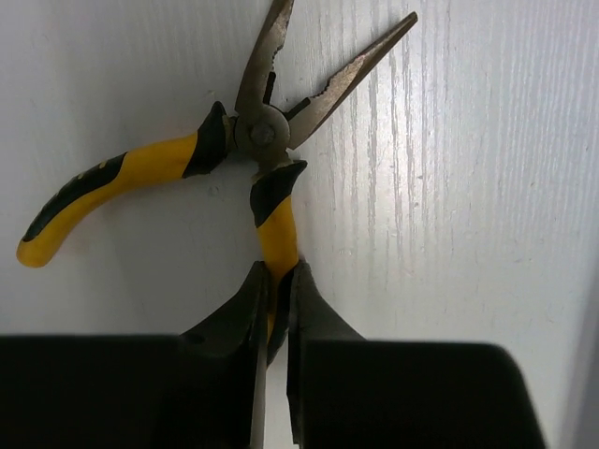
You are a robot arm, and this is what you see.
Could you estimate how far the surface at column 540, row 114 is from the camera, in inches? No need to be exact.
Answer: 5 inches.
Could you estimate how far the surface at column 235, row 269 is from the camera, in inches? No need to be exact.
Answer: 6 inches.
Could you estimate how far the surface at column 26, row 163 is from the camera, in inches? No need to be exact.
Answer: 5 inches.
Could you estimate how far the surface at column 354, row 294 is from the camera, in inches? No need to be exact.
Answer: 6 inches.
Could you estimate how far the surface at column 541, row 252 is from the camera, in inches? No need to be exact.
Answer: 6 inches.
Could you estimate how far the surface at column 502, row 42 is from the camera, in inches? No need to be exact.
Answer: 5 inches.
